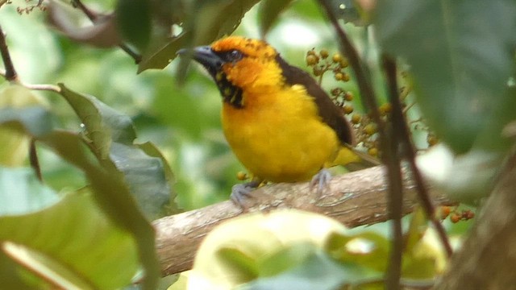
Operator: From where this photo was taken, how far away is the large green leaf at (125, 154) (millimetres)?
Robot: 514
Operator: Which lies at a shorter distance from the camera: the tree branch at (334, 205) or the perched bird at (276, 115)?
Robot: tree branch
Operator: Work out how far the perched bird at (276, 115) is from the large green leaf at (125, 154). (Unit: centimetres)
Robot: 16.7
